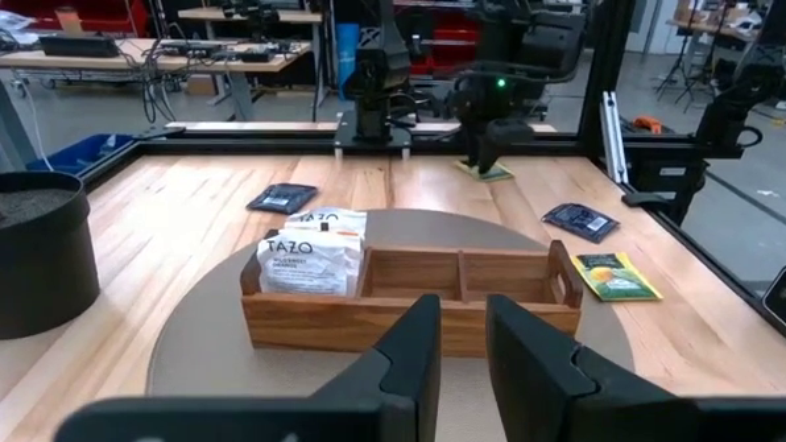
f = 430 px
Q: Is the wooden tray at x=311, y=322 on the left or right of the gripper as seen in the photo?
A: Left
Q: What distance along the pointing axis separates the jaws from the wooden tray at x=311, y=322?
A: Approximately 17.4 centimeters
